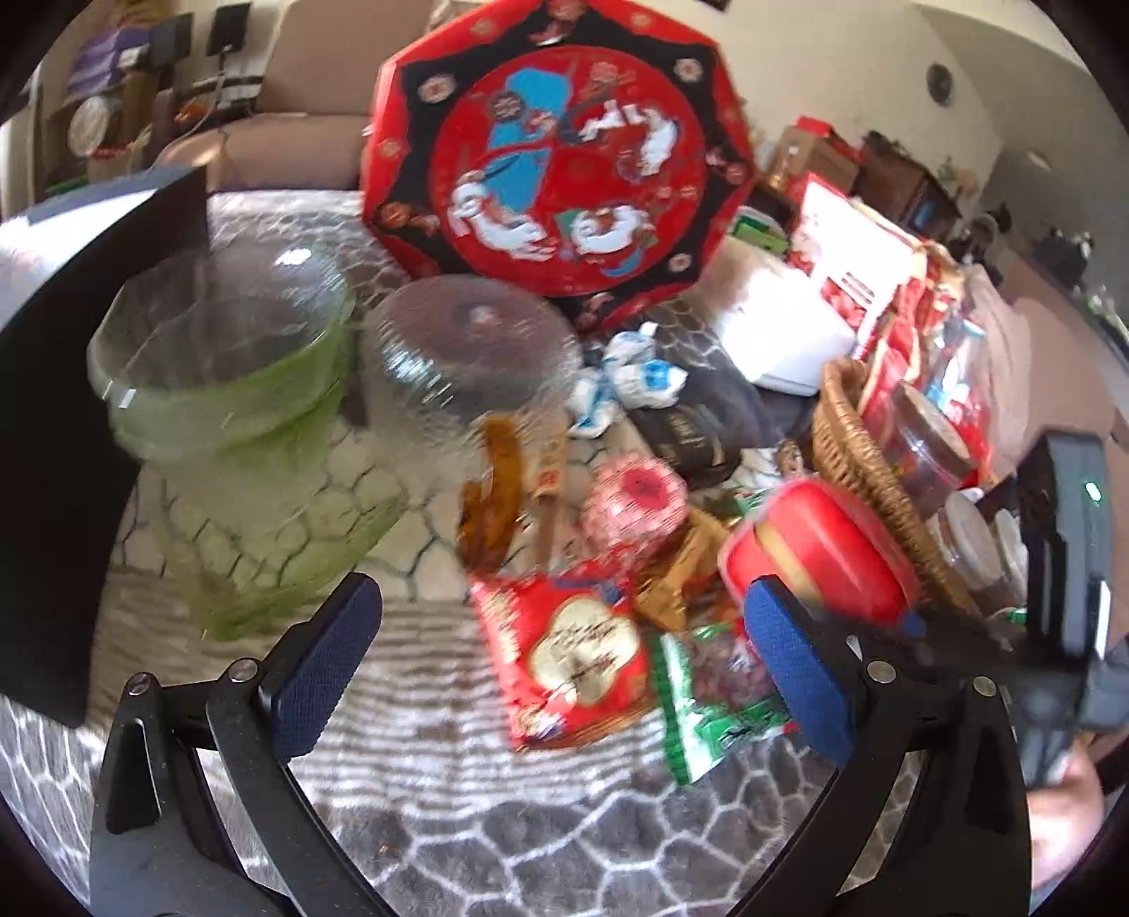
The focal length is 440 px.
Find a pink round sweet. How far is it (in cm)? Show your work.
Pixel: (634, 501)
Endpoints: (592, 546), (668, 467)
Apparent span = √((668 − 592)² + (546 − 467)²) = 110 px
Real span ≈ 5.3 cm
Depth = focal length × real span ÷ apparent span = 440 × 5.3 ÷ 110 = 21.2 cm
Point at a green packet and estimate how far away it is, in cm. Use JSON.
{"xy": [712, 705], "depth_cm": 16.6}
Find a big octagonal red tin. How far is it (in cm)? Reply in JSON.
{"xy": [557, 168], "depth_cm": 23.3}
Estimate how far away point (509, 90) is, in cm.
18.5
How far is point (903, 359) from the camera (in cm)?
25.8
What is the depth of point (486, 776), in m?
0.134
